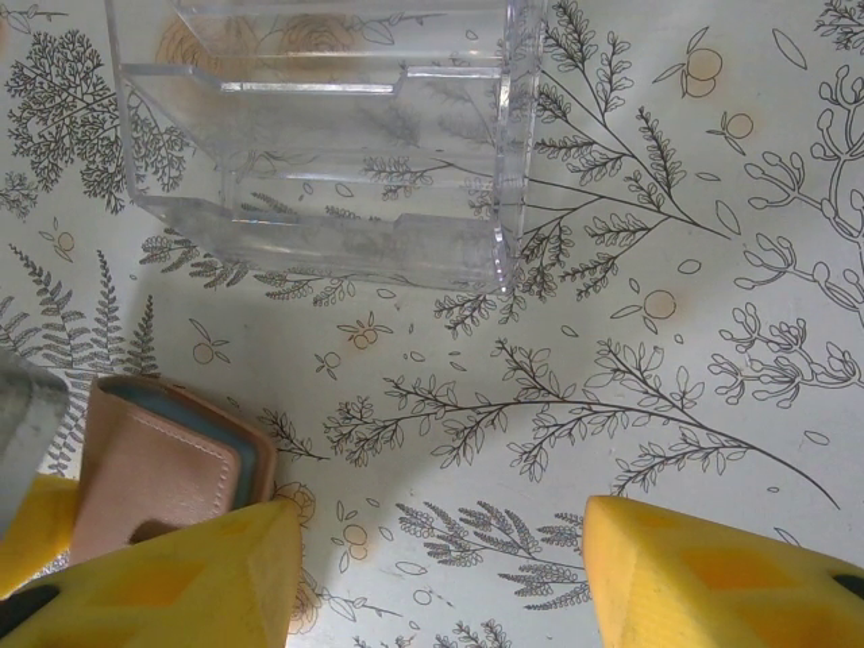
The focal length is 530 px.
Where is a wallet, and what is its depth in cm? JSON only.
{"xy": [169, 462], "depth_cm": 17.2}
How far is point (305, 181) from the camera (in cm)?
17.9
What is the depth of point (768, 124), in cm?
14.7
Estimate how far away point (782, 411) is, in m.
0.15
